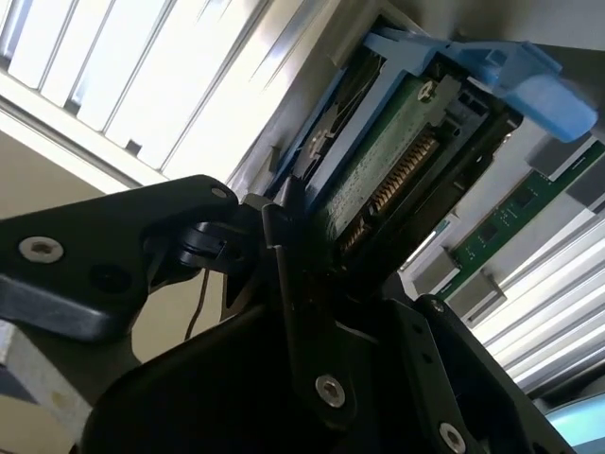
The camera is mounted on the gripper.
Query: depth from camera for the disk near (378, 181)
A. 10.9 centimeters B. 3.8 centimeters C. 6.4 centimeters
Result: A
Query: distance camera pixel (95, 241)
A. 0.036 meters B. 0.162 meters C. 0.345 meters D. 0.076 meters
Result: D
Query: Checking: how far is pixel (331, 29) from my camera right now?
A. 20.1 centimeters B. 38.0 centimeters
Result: A
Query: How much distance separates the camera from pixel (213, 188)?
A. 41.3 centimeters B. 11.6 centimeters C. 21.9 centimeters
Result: B
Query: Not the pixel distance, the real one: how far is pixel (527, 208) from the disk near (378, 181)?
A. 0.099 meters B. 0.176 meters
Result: B
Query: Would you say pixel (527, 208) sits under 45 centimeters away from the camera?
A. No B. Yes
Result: B
